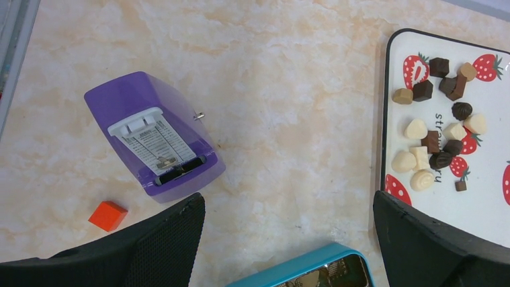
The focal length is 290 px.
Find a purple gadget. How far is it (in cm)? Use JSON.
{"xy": [157, 134], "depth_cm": 20.9}
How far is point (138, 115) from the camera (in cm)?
17.6
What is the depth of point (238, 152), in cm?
38.2
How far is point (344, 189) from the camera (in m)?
0.408
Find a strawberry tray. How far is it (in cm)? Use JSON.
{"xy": [496, 222], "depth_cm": 45.5}
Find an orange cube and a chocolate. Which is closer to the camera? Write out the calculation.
Orange cube: pixel (107, 215), depth ≈ 31.7 cm
Chocolate: pixel (429, 141), depth ≈ 43.2 cm
Compare the depths: 31.7 < 43.2
Closer: orange cube
